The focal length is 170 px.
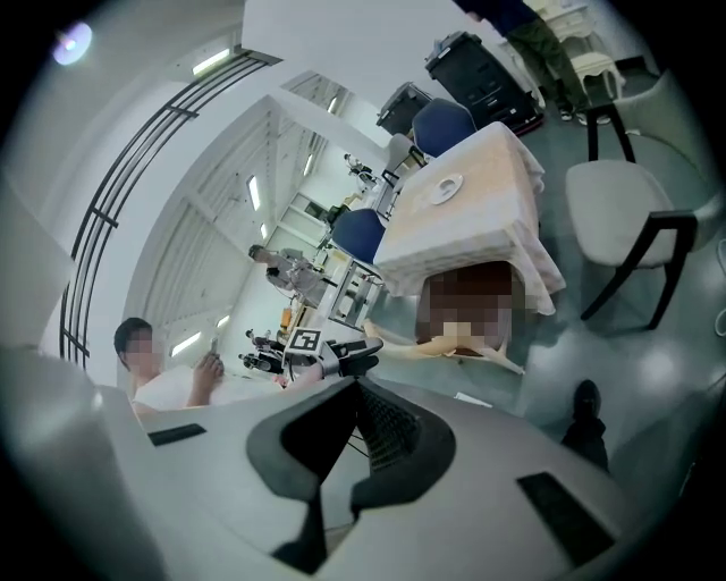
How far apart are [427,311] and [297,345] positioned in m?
0.584

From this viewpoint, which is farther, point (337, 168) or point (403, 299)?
point (337, 168)

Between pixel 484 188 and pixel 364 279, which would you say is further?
pixel 364 279

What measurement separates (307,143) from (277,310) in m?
5.263

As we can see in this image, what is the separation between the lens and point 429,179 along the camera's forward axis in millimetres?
683

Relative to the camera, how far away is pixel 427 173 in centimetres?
73.0

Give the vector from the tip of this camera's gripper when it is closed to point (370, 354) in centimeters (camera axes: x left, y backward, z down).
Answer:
(-3.3, -22.7, 6.9)

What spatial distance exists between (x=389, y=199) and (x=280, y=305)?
4598mm

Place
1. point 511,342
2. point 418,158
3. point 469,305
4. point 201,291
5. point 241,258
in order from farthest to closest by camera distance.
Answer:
point 241,258 > point 201,291 > point 418,158 > point 511,342 > point 469,305

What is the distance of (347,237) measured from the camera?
48.69 inches

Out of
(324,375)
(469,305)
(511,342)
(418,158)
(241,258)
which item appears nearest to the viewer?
(324,375)

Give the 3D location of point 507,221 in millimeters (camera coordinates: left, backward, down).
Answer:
(-333, -290, -161)

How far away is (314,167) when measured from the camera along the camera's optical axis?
16.507 feet

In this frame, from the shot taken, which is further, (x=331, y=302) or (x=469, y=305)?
(x=331, y=302)

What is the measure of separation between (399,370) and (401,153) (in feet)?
6.985

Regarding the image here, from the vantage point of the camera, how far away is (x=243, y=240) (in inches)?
159.17

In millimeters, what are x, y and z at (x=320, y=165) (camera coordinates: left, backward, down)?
(1280, -5056, -4495)

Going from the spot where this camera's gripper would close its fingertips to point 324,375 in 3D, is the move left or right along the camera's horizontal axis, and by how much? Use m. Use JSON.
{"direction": "left", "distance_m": 0.050}

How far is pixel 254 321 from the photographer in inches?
195.20

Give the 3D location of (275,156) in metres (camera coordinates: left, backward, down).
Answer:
(1.693, -2.756, -2.851)

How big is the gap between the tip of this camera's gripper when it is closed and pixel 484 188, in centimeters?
58.5

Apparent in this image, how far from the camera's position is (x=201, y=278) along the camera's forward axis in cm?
268.8

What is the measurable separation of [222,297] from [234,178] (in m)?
3.394

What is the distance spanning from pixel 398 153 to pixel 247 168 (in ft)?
8.820

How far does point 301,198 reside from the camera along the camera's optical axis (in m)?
5.076

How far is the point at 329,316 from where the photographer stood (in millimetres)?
1694

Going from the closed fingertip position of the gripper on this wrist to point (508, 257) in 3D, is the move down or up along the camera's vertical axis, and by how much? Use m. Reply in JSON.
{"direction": "up", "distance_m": 0.154}
